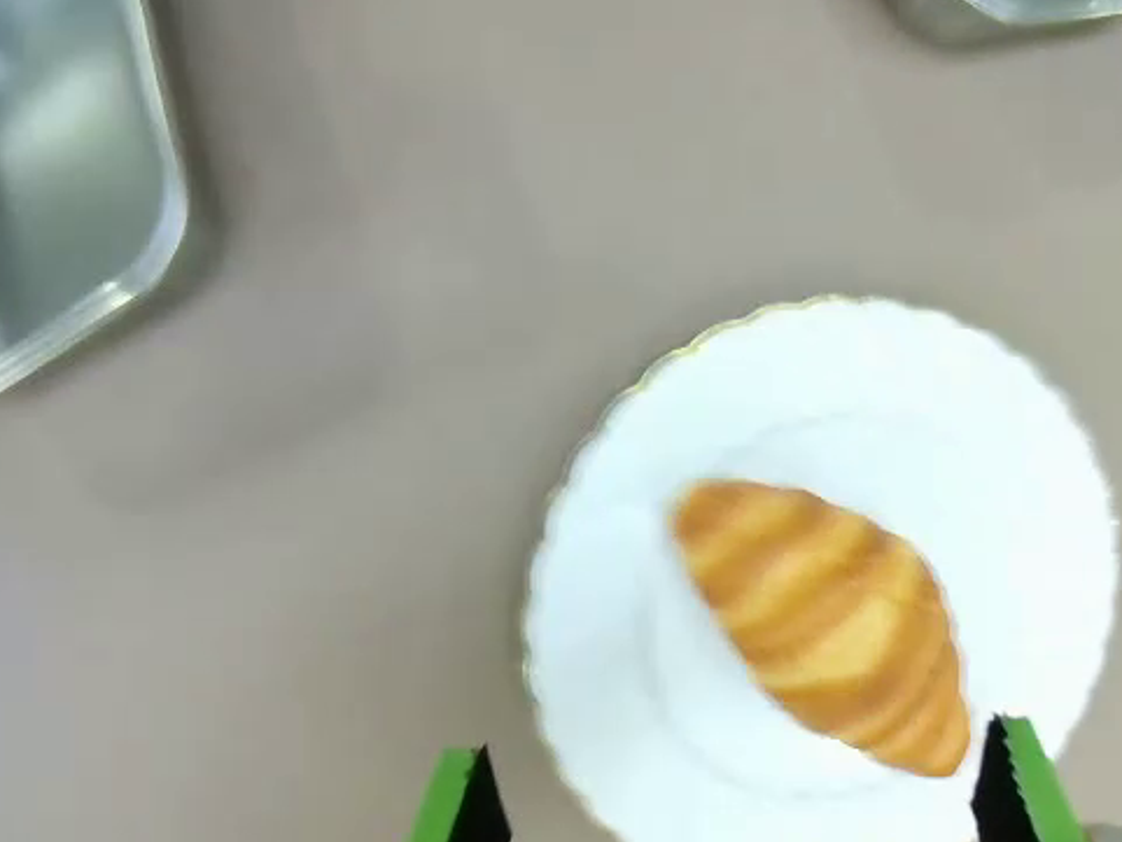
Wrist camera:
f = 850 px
If a spotlight crossed the photo starting at the left edge, would it light the croissant before or after lighting the centre?
[A] before
[B] after
B
Which side of the frame, left or right, is free of the round white plate at <875, 404>?
[A] right
[B] left
B
